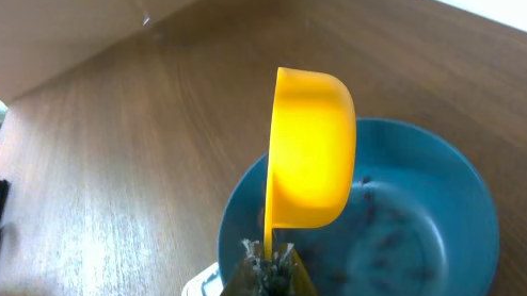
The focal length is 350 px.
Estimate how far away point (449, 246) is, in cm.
22.8
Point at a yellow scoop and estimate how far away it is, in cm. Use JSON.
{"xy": [313, 140], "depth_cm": 10.2}
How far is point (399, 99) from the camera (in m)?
0.41
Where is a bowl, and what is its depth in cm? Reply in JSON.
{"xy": [400, 260], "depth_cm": 24.8}
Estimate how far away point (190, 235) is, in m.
0.37
